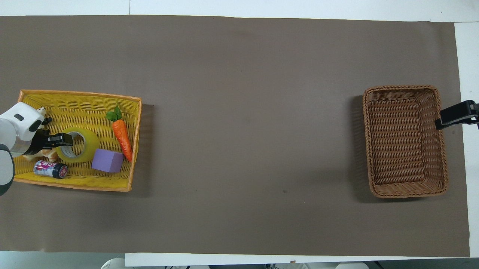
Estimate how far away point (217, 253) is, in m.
0.818
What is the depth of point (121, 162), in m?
0.813
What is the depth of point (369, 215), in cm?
83.4
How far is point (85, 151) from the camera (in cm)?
79.5
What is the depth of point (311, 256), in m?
0.817
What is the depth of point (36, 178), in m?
0.786
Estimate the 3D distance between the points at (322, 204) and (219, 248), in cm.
36.1
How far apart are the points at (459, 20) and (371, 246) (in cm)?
82.9
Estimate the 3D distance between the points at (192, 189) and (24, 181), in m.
0.510
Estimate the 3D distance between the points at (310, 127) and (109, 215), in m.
0.710
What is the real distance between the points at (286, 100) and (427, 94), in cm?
44.3
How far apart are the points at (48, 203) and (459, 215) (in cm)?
132.5
